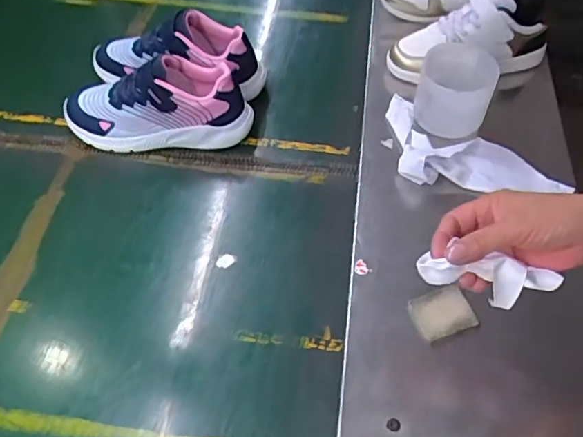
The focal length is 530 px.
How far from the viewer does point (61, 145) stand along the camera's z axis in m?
0.72

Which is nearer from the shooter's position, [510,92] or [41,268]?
[41,268]

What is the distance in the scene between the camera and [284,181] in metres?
0.68

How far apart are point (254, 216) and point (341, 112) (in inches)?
9.25

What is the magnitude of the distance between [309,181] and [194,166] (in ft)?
0.49

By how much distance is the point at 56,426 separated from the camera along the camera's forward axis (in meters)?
0.51

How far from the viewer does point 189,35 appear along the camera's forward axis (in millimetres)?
687

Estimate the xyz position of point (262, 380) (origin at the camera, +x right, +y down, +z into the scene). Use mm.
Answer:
(-28, 162, 529)

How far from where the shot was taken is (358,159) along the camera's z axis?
69.0cm

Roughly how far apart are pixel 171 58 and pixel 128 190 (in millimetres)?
170

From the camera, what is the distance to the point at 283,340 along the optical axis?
21.74 inches

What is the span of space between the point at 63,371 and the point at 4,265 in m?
0.15

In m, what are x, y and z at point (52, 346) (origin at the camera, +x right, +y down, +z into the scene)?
(-0.247, 0.134, 0.564)

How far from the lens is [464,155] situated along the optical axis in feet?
2.12

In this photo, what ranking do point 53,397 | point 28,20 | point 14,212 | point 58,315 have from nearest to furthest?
point 53,397 < point 58,315 < point 14,212 < point 28,20

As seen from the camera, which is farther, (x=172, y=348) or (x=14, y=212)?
(x=14, y=212)

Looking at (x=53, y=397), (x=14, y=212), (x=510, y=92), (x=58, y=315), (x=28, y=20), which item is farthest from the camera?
(x=28, y=20)

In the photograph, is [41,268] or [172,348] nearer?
[172,348]

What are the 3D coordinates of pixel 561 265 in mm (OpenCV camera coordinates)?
(198, 34, 380)

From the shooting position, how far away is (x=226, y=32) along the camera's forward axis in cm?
72.1

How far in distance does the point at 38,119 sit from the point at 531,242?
655mm

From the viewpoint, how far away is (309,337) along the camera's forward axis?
0.55m

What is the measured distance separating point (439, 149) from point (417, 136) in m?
0.06
